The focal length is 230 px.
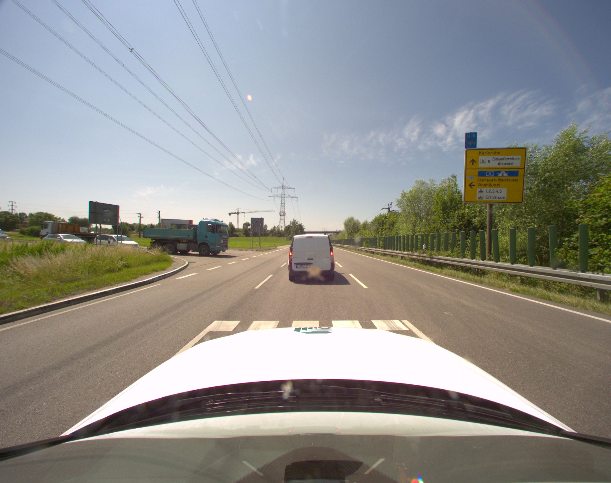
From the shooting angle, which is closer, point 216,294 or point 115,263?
point 216,294

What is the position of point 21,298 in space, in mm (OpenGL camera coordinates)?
(-6564, -1305, -5202)

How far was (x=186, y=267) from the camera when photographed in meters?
13.3

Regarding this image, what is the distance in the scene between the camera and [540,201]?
11.0 m

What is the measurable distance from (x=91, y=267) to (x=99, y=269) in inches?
11.4

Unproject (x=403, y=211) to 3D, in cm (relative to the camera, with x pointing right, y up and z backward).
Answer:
(891, 270, -2168)

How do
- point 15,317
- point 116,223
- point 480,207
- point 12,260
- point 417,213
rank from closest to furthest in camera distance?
point 15,317 < point 12,260 < point 480,207 < point 116,223 < point 417,213

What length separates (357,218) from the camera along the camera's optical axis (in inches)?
2247

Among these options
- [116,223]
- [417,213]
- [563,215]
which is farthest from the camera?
[417,213]

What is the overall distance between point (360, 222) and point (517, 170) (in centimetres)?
4606

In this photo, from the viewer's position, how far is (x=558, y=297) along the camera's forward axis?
226 inches

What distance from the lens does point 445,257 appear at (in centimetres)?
1114

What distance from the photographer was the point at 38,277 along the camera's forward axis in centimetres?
726

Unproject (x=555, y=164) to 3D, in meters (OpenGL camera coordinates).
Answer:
(10.91, 3.31, -10.15)

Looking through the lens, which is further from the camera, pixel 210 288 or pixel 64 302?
pixel 210 288

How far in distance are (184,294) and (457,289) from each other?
8130 mm

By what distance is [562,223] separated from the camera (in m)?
10.4

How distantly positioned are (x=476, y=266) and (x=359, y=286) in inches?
207

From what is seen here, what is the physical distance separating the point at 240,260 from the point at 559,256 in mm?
16692

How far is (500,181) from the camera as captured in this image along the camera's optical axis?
10.4m

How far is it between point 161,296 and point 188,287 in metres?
0.98

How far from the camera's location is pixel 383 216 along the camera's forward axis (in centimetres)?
3152

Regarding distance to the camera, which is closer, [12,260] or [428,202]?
[12,260]
